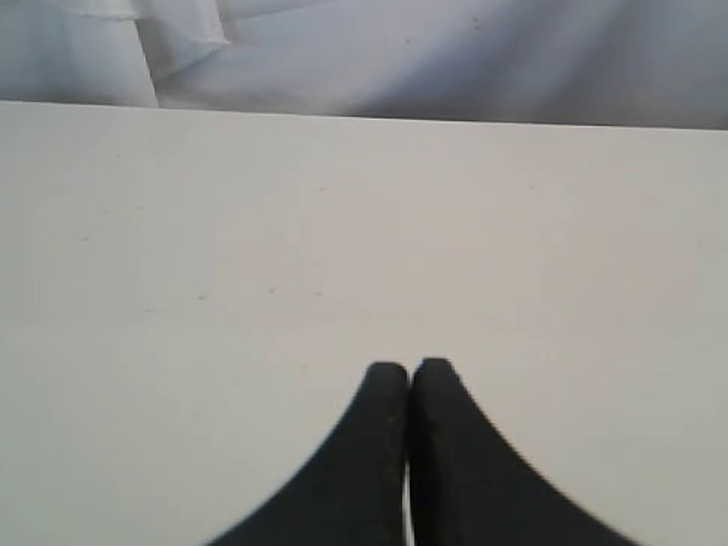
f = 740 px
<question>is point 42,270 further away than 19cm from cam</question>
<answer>Yes</answer>
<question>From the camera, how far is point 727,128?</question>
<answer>Approx. 79.0cm</answer>
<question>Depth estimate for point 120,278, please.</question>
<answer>Approx. 47.5cm</answer>
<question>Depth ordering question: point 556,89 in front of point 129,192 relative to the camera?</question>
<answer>No</answer>
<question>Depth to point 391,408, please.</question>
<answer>Approx. 9.8cm</answer>
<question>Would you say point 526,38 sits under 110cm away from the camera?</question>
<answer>Yes</answer>
